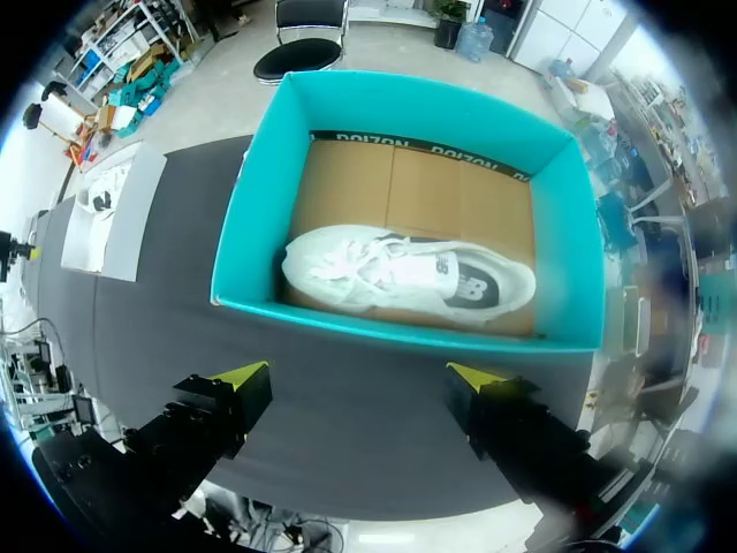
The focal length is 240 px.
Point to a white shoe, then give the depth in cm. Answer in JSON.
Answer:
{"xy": [408, 277], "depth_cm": 23.0}

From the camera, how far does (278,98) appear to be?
0.692 feet

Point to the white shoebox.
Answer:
(114, 207)

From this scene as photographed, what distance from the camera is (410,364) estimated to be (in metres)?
0.318

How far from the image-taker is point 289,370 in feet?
1.058

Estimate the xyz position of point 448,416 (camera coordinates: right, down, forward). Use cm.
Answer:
(13.0, 20.4, 30.5)

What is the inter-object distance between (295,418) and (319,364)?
9.9 centimetres

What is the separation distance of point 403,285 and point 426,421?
0.224 meters

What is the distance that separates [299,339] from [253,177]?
21.9cm

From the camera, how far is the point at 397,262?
234 millimetres

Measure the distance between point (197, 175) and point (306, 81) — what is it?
298 millimetres

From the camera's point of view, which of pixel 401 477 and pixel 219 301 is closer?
pixel 219 301

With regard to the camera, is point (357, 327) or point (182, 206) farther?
point (182, 206)

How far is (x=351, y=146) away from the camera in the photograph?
35.3 cm

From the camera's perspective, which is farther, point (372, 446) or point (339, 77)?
point (372, 446)

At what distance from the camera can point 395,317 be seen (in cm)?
31.3

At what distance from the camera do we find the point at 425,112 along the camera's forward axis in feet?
0.858

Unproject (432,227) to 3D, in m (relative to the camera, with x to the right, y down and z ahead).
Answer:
(0.103, -0.075, 0.337)

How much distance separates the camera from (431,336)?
17.7 cm

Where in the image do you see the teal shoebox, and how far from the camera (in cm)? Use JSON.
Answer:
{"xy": [266, 207], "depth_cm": 25.7}
